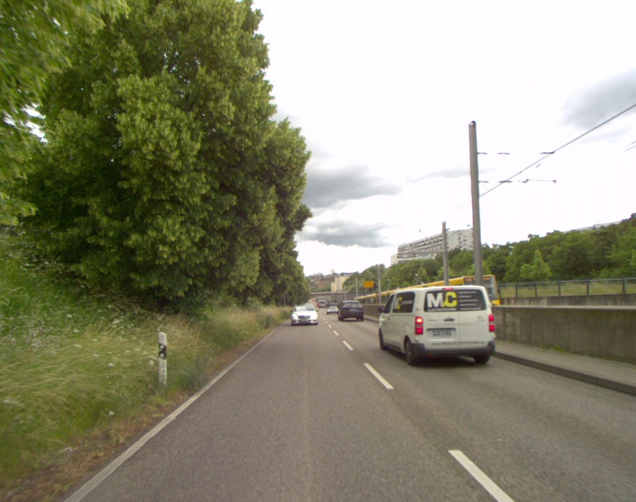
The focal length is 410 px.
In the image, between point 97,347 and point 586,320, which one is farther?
point 586,320

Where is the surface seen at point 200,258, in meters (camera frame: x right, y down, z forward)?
(-3.49, 0.26, 11.94)

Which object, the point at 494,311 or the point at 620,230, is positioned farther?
the point at 620,230

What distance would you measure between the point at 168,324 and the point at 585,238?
7067 cm

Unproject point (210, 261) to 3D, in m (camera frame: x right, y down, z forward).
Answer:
(-3.27, 0.37, 12.22)

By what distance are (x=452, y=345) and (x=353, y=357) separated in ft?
14.7

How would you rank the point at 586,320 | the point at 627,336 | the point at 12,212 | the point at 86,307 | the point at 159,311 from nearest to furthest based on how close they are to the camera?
the point at 12,212, the point at 627,336, the point at 586,320, the point at 86,307, the point at 159,311

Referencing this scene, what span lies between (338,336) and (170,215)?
10706 mm

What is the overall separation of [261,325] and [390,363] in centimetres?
1506

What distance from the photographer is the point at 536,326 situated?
34.8 ft

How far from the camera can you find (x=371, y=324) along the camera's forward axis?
1089 inches

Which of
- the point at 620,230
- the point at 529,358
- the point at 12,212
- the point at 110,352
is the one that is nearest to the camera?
the point at 12,212

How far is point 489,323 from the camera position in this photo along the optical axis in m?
7.79

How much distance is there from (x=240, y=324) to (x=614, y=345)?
14.8m

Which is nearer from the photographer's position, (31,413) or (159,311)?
(31,413)

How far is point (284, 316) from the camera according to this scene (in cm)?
4135

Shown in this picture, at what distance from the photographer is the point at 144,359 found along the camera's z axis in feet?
23.9

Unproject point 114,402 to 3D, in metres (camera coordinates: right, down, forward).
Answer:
(-2.91, 2.16, 5.47)

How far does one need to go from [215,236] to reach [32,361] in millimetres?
7782

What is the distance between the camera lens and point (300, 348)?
14466 millimetres

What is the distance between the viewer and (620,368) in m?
7.75

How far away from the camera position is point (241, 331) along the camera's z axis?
18.8 metres

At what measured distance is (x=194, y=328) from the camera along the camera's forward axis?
13790mm
